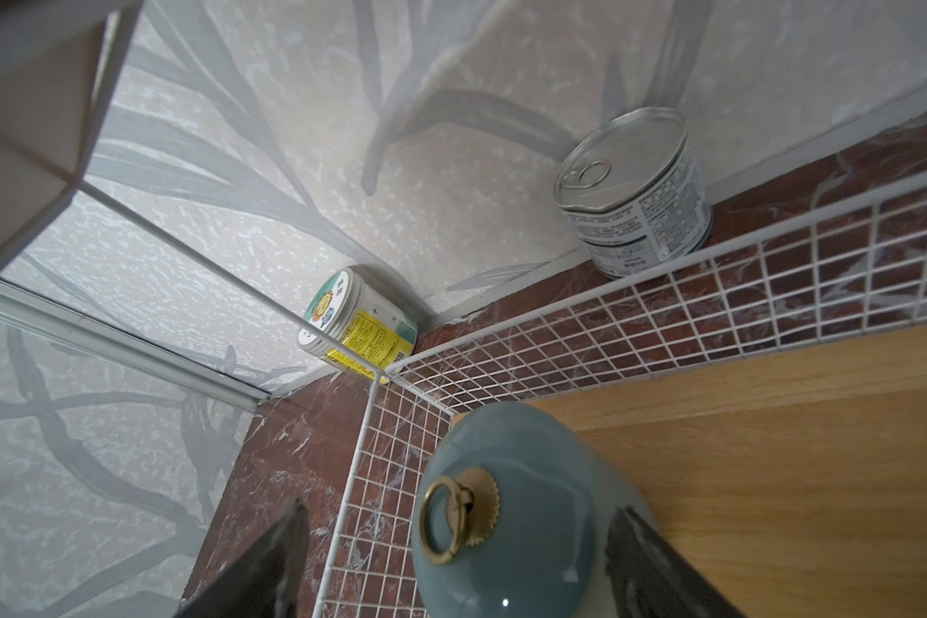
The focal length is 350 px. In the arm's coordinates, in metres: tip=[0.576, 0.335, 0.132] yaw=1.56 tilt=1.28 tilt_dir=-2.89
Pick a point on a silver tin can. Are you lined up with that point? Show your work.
Silver tin can: pixel (630, 191)
Going straight down, the gripper lands at: (499, 534)
Error right in the picture ~ 0.071 m
Error up in the picture ~ 0.148 m
Picture right, in the arm's axes = (cos(yaw), sin(yaw)) = (cos(1.56), sin(1.56)) = (0.011, 1.000)
Picture up, in the arm's axes = (-sin(yaw), cos(yaw)) = (-1.000, 0.011)
Move = error right * picture right + error up * picture up = 0.071 * (0.011, 1.000) + 0.148 * (-1.000, 0.011) = (-0.147, 0.073) m
New position = tip + move = (0.576, 0.335) + (-0.147, 0.073) = (0.429, 0.408) m
Length of the move = sqrt((-0.147)**2 + 0.073**2) = 0.164 m
Lined up (within 0.02 m)? 0.164 >= 0.02, so no
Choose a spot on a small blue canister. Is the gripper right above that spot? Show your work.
Small blue canister: pixel (521, 495)
Going straight down, the gripper lands at: (499, 534)
Error right in the picture ~ 0.008 m
Error up in the picture ~ 0.009 m
Picture right, in the arm's axes = (cos(yaw), sin(yaw)) = (cos(1.56), sin(1.56)) = (0.011, 1.000)
Picture up, in the arm's axes = (-sin(yaw), cos(yaw)) = (-1.000, 0.011)
Move = error right * picture right + error up * picture up = 0.008 * (0.011, 1.000) + 0.009 * (-1.000, 0.011) = (-0.009, 0.008) m
New position = tip + move = (0.576, 0.335) + (-0.009, 0.008) = (0.567, 0.343) m
Length of the move = sqrt((-0.009)**2 + 0.008**2) = 0.012 m
Lined up (within 0.02 m)? 0.012 < 0.02, so yes
